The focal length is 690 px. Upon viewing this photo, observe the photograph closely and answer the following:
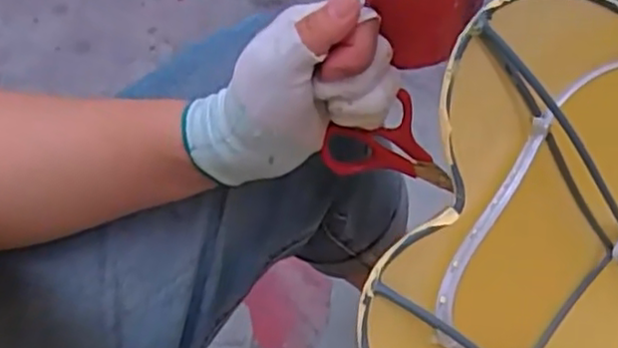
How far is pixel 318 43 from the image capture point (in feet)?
1.147

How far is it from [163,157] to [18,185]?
0.083 metres

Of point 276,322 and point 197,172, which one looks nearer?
point 197,172

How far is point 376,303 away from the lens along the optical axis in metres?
0.296

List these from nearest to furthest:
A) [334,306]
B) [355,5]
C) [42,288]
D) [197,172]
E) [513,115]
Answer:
[513,115]
[355,5]
[197,172]
[42,288]
[334,306]

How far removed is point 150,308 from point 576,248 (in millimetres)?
270

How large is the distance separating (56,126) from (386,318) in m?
0.224

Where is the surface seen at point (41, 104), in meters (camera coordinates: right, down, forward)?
(-0.149, -0.040, 0.422)

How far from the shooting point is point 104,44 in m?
1.134

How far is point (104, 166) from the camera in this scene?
40.3 cm

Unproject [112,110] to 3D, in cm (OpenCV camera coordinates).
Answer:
(-10.8, -3.6, 41.0)

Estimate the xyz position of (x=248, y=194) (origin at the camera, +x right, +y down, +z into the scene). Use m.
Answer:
(-0.036, 0.013, 0.448)

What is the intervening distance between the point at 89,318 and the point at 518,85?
30.1 cm

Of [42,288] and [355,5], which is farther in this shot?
[42,288]

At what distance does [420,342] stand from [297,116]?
0.433 ft

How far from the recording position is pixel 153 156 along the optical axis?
39.4cm

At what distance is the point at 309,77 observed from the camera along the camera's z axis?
359mm

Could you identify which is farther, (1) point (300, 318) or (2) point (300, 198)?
(1) point (300, 318)

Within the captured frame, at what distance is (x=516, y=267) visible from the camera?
42.1 cm

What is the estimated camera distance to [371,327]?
297 mm

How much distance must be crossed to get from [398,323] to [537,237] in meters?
0.147

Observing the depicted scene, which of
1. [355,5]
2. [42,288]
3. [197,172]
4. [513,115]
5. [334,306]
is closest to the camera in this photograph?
[513,115]

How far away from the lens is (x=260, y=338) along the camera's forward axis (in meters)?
0.911
